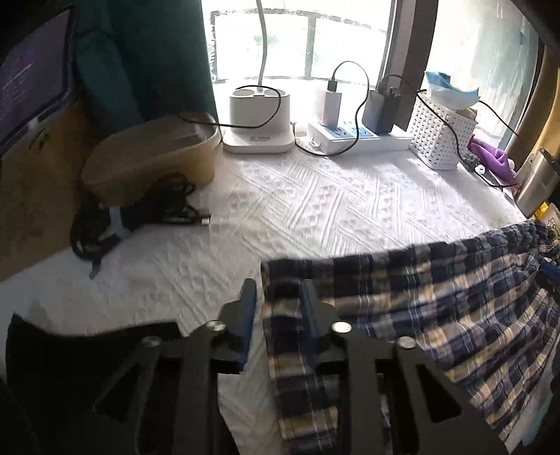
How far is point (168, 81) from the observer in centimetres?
18.3

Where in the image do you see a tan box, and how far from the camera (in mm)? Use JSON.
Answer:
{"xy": [151, 165], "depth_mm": 164}

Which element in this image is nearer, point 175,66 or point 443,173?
point 175,66

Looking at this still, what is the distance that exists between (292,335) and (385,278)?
0.086 meters

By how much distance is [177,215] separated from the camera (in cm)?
18.8

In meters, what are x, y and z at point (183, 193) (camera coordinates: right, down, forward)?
(-0.091, -0.036, 0.190)

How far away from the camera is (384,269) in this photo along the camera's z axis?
15.4 cm

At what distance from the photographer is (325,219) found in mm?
204

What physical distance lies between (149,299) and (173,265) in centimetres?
3.6

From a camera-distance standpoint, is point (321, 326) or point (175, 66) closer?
point (321, 326)

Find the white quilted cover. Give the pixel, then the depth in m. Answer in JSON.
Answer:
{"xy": [315, 210], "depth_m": 0.212}

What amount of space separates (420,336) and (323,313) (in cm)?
10.9

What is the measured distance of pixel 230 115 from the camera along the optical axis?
27.7 cm

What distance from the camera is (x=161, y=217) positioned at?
0.603 feet

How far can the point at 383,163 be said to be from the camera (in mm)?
278

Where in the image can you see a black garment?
[87,350]

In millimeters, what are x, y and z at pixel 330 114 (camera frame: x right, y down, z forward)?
(75, -168, 272)

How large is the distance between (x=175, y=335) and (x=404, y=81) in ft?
1.605

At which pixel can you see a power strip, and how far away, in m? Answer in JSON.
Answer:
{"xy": [350, 136], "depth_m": 0.270}

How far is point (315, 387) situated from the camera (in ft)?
0.312

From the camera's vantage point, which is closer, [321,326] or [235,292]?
[321,326]
